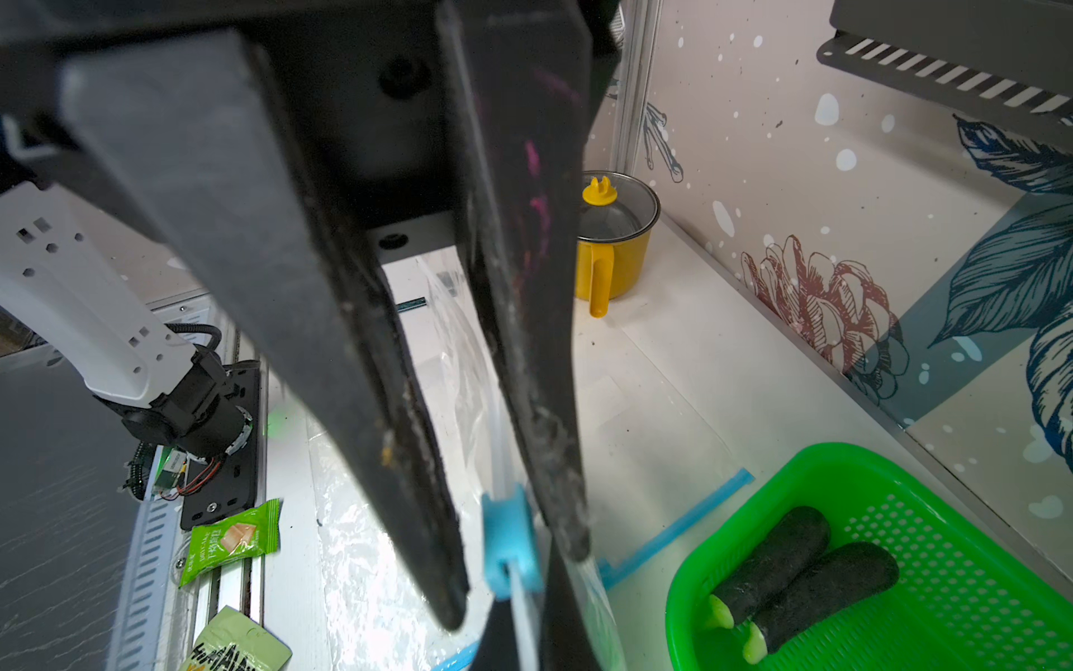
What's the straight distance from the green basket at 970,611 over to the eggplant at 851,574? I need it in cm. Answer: Around 8.3 centimetres.
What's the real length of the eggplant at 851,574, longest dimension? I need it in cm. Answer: Around 14.5 centimetres.
